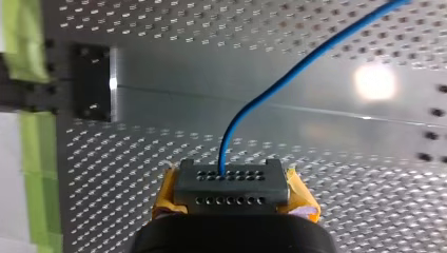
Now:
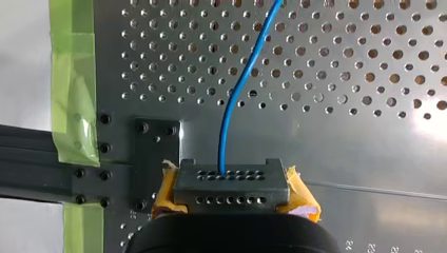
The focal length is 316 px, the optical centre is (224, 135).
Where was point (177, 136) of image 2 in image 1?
[108, 59]
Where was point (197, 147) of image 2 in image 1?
[126, 67]
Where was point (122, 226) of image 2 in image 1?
[70, 130]
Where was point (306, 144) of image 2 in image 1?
[206, 67]
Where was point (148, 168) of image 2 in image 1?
[87, 83]
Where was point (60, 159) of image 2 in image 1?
[12, 76]
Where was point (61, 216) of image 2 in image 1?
[18, 124]
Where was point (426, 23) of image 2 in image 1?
out of view
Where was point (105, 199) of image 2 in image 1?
[55, 109]
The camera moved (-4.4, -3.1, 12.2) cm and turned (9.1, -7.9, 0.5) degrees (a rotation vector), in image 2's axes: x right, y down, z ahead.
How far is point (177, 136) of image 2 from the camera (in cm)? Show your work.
Same point in image 1: (108, 59)
Lens distortion: small
Without the rotation = (108, 59) rotated by (-9.1, 7.9, -0.5) degrees = (157, 113)
Shift in y = 113 - 136 = -23 px
Pixels from centre = 113 - 135 = -22 px
Depth = (focal length * move down - pixels from centre * move ahead) / shift = (316 * (-3.1) - (-22) * 12.2) / (-23) = (-979.6 - (-268.4)) / (-23) = -711.2 / (-23) = 30.9 cm
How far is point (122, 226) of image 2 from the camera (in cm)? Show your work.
Same point in image 1: (70, 130)
Lens distortion: small
Without the rotation = (70, 130) rotated by (-9.1, 7.9, -0.5) degrees = (120, 181)
Shift in y = 181 - 226 = -45 px
Pixels from centre = 181 - 135 = 46 px
Depth = (focal length * move down - pixels from centre * move ahead) / shift = (316 * (-3.1) - 46 * 12.2) / (-45) = (-979.6 - 561.2) / (-45) = -1540.8 / (-45) = 34.2 cm
